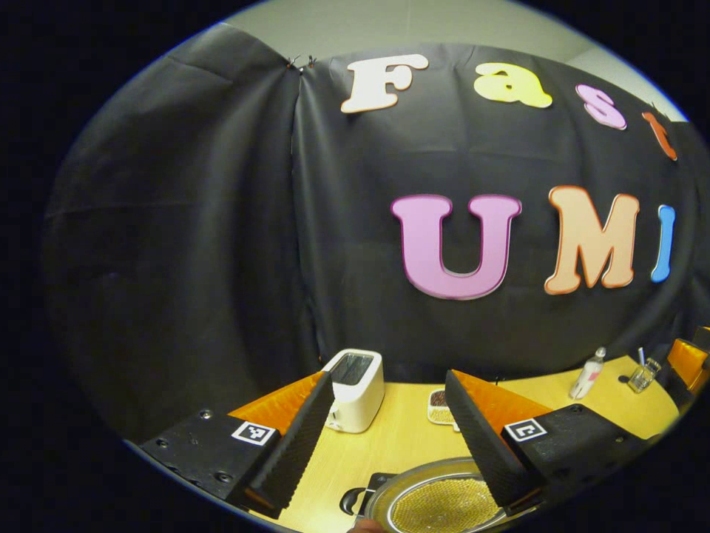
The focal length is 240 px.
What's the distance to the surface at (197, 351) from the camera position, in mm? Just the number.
320
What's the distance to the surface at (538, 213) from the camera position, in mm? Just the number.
429
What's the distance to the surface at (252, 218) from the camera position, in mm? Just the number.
493
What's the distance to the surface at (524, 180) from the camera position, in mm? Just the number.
425
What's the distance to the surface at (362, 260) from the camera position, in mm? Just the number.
622
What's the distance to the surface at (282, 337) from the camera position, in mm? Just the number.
556
